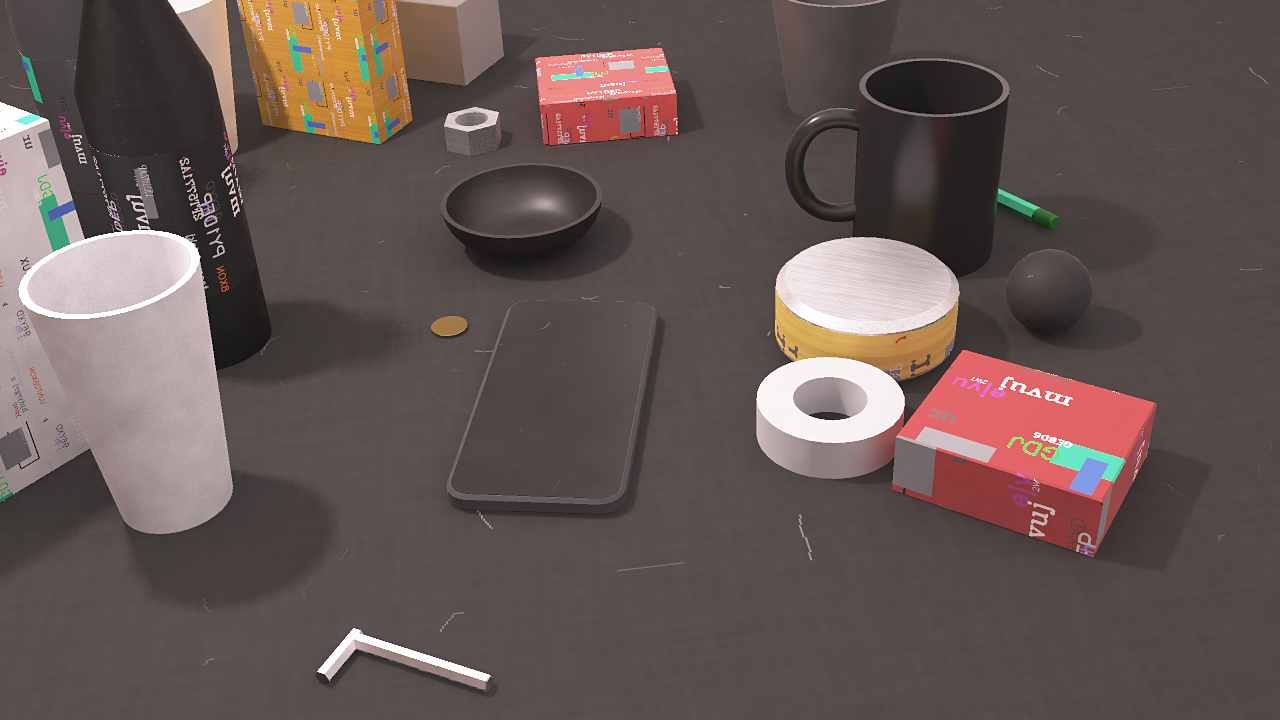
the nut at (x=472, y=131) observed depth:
0.852 m.
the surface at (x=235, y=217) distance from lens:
0.652 m.
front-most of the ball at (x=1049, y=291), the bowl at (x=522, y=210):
The ball.
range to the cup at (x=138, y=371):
0.524 m.
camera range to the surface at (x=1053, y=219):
0.748 m.
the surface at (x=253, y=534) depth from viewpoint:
0.573 m.
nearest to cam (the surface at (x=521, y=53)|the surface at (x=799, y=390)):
The surface at (x=799, y=390).
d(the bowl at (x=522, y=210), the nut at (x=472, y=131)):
0.093 m.
